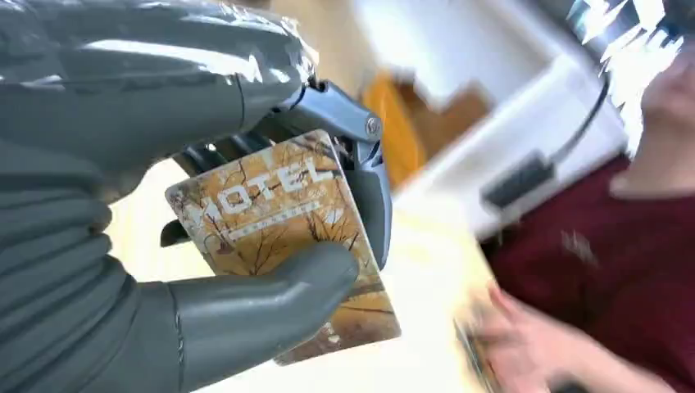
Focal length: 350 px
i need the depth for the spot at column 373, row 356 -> The camera is 10.3 in from the spot at column 373, row 356.
